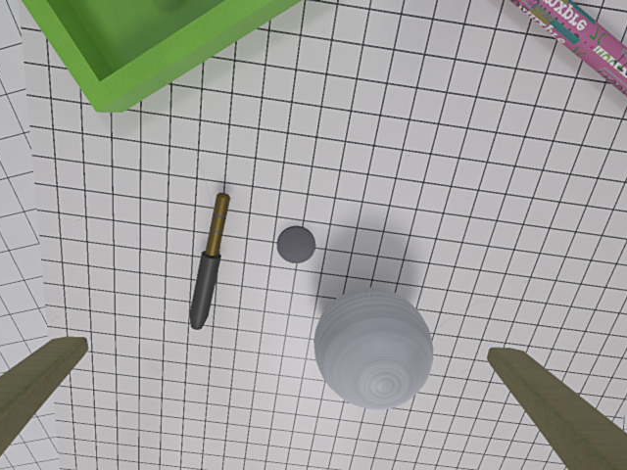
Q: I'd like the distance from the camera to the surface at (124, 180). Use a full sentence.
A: The range from the camera to the surface at (124, 180) is 15.8 centimeters.
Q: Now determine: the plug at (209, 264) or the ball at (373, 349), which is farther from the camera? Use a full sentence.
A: Looking at the plug at (209, 264) and the ball at (373, 349), the one further back is the plug.
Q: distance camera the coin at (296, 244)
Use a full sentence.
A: In this image, the depth of the coin at (296, 244) is roughly 16.9 centimeters.
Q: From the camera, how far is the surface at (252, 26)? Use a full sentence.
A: The camera is separated from the surface at (252, 26) by 13.6 centimeters.
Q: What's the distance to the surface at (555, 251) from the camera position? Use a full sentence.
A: The surface at (555, 251) appears at a camera distance of 17.8 centimeters.
